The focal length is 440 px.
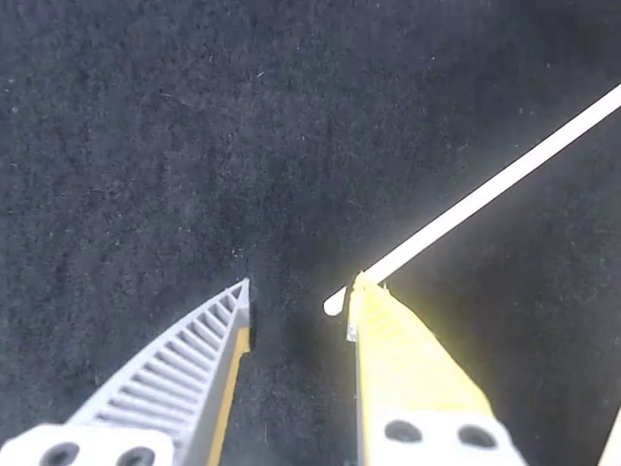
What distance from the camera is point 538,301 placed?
0.492 feet

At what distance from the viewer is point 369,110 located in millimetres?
152

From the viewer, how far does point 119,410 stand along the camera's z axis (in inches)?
3.22

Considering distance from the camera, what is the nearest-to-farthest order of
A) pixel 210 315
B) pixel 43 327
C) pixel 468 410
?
pixel 468 410
pixel 210 315
pixel 43 327

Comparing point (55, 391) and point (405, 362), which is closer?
point (405, 362)

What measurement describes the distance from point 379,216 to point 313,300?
36 mm

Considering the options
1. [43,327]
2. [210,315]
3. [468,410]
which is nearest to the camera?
[468,410]

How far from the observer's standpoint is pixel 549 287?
15.0cm

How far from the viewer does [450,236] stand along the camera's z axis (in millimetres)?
151

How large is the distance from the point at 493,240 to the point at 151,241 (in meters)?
0.115

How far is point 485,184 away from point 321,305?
69 mm

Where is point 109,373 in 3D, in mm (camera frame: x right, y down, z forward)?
(-62, 47, 144)

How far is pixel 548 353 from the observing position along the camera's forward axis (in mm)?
149

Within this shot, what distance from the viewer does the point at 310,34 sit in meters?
0.152

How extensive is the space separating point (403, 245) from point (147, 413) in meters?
0.097

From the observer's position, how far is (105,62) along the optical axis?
15.0 centimetres

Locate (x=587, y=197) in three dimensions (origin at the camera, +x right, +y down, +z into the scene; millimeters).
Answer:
(98, -10, 152)

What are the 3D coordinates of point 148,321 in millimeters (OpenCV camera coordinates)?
(-50, 31, 146)

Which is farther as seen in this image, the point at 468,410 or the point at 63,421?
the point at 63,421

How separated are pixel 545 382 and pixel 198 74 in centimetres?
15.7

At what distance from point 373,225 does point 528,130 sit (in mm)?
63

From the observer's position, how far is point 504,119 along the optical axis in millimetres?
153

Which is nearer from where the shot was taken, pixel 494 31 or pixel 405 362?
pixel 405 362
